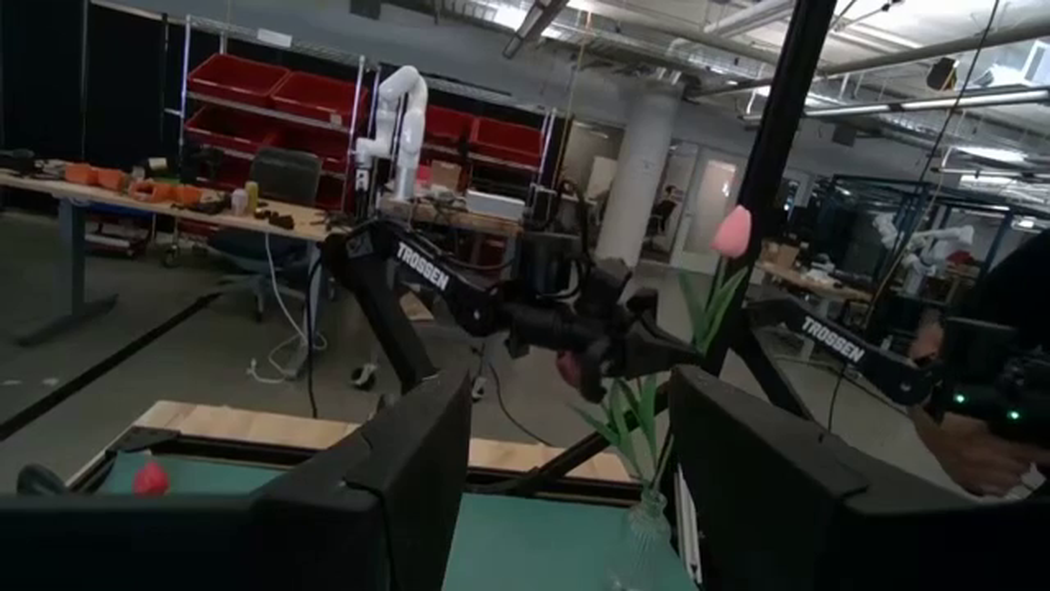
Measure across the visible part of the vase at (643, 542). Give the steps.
True span ≈ 7.6 cm
Endpoints: (618, 535), (670, 550)
Apparent span = √((670 - 618)² + (550 - 535)²) = 54 px
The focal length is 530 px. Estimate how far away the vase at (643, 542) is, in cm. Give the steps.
Distance = focal length · true span / apparent span = 530 · 7.6 / 54 = 74.6 cm
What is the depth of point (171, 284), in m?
3.68
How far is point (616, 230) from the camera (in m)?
5.53
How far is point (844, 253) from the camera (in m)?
5.34
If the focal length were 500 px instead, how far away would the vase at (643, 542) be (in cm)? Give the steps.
Distance = focal length · true span / apparent span = 500 · 7.6 / 54 = 70.4 cm
